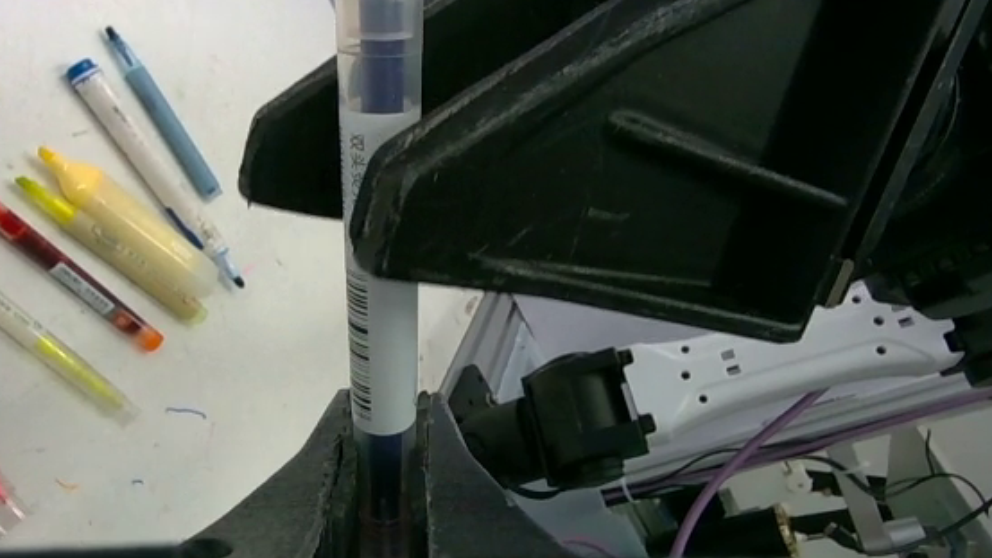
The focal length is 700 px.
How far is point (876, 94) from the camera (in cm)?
11.1
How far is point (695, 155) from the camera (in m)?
0.100
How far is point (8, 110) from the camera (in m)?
0.303
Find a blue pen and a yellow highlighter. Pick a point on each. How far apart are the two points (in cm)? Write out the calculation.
Blue pen: pixel (139, 79), depth: about 37.8 cm
Yellow highlighter: pixel (67, 217), depth: about 30.3 cm
Difference in the image plane: about 8.3 cm
Depth difference = 37.8 - 30.3 = 7.5 cm
Total distance = sqrt(difference in the image plane^2 + depth difference^2) = sqrt(8.3^2 + 7.5^2) = 11.2 cm
